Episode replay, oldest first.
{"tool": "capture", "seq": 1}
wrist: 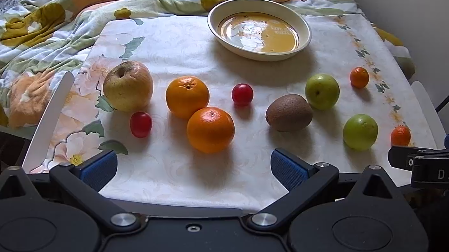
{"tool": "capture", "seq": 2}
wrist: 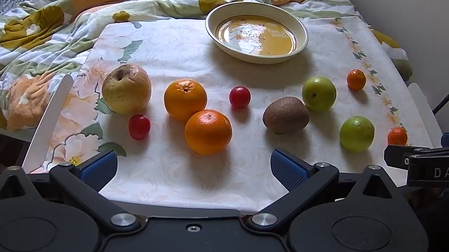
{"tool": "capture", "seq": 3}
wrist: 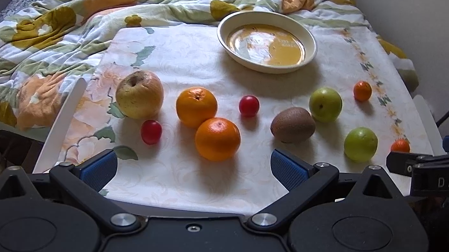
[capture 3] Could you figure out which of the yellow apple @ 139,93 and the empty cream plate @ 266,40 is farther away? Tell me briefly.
The empty cream plate sits farther back.

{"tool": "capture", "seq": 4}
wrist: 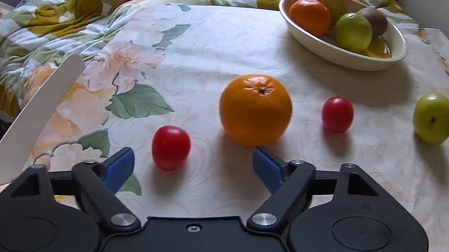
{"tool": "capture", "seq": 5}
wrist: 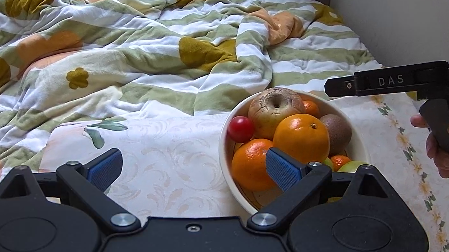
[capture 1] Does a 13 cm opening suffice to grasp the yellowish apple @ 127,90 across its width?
Yes

